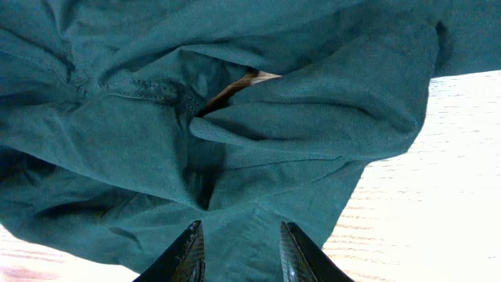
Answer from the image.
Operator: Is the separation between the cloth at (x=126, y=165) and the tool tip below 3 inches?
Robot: Nope.
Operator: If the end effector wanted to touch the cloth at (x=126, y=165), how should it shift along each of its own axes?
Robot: Left: 3.6 inches, down: 1.0 inches, forward: 3.6 inches.
